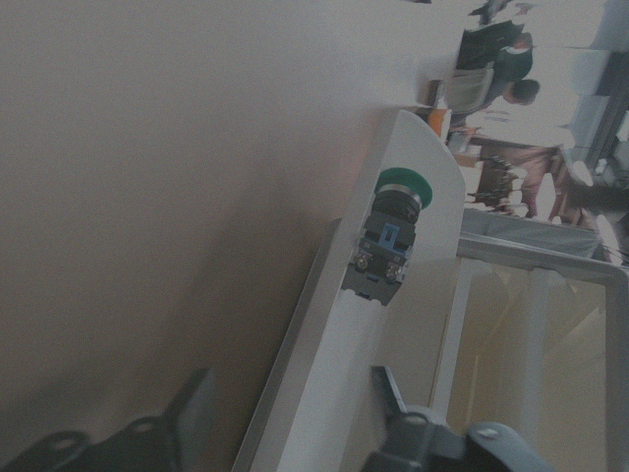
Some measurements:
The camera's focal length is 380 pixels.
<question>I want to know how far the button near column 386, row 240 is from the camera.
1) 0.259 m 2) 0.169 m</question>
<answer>1</answer>
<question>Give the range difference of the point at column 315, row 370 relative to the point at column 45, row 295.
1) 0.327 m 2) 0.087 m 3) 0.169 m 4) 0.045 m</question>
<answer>3</answer>
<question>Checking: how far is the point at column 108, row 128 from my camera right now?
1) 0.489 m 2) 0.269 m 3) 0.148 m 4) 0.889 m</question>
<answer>3</answer>
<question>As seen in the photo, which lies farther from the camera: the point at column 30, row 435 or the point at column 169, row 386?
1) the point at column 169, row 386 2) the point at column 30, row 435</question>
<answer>1</answer>
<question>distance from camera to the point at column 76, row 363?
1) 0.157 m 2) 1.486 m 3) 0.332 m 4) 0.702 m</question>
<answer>1</answer>
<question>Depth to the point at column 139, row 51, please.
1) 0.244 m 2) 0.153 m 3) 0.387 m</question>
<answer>2</answer>
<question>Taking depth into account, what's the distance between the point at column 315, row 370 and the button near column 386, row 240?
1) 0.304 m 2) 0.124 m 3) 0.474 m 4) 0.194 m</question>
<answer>2</answer>
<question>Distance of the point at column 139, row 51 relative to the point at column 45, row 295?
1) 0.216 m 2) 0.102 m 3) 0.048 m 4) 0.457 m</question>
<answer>2</answer>
